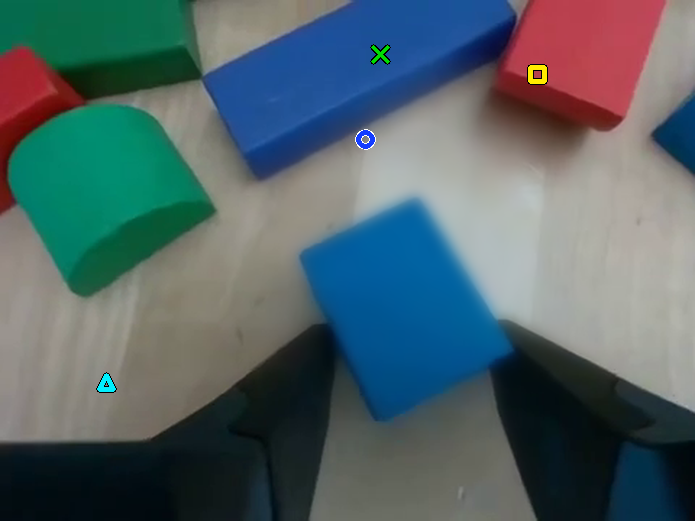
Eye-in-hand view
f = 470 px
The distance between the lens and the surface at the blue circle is 12.2 cm.
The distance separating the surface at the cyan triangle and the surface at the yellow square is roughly 12.0 cm.
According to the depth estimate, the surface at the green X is 11.2 cm from the camera.
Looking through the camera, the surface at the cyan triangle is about 11.0 cm away.
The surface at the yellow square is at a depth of 10.2 cm.
